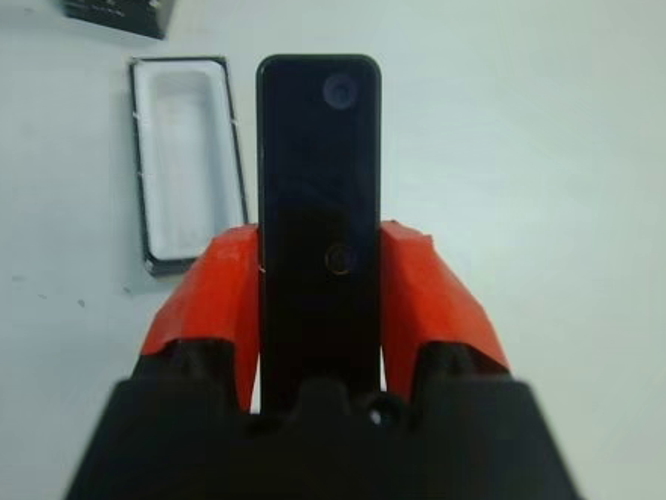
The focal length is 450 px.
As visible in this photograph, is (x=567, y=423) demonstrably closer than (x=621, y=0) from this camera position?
Yes

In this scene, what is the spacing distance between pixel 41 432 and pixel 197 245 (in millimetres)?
103

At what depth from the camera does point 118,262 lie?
8.25 inches

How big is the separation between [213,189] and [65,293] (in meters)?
0.083

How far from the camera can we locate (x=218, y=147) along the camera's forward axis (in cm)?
21.8

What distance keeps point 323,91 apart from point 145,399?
78 millimetres

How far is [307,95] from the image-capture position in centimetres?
10.7

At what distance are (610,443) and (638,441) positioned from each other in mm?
16

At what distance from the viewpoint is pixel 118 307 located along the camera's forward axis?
0.669ft

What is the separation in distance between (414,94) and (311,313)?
0.653 ft

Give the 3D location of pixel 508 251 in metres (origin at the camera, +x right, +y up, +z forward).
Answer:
(0.096, -0.001, 0.251)

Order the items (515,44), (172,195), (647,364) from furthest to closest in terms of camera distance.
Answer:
(515,44) > (647,364) > (172,195)

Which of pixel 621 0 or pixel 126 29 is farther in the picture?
pixel 621 0

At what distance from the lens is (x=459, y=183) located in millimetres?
257

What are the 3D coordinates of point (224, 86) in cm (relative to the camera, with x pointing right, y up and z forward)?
(-5.4, 8.1, 22.7)

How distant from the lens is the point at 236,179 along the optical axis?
0.215 meters

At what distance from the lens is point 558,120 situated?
0.929ft

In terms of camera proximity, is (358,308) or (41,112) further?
(41,112)

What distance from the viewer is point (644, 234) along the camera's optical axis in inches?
10.67

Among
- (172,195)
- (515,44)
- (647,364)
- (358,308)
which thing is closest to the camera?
(358,308)

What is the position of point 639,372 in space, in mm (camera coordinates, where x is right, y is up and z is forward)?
(165, -66, 245)

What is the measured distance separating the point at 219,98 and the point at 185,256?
8.2 centimetres

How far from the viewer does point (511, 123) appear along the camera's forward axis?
10.86 inches
